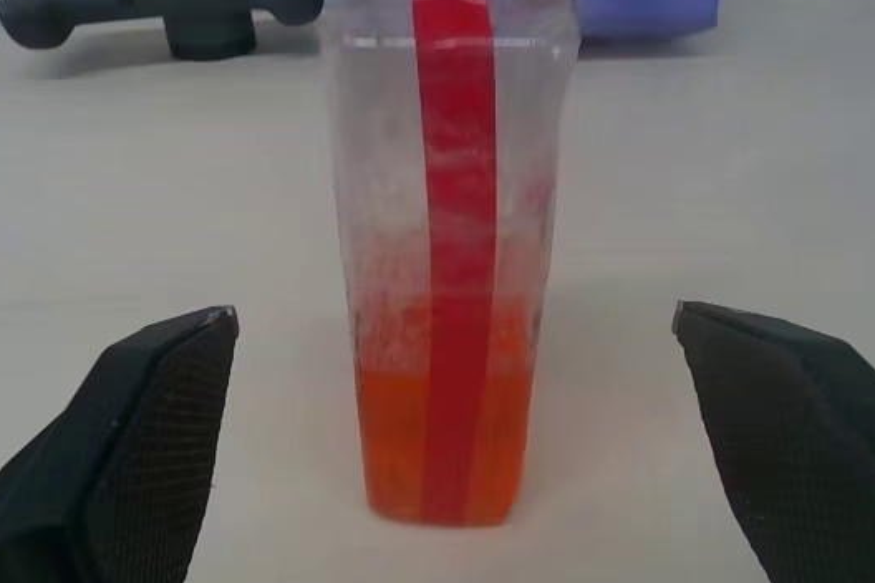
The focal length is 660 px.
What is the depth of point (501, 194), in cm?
12.0
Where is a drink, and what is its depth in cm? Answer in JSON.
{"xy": [439, 448], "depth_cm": 15.5}
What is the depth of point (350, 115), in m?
0.116
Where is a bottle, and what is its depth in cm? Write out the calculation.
Location: (446, 201)
Edges: (335, 195), (555, 197)
Size in the image = √((555 - 335)² + (197 - 195)²) = 220 px
Actual size ≈ 4.2 cm
Depth = focal length × actual size / size in the image = 660 × 4.2 / 220 = 12.6 cm
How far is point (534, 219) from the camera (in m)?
0.124
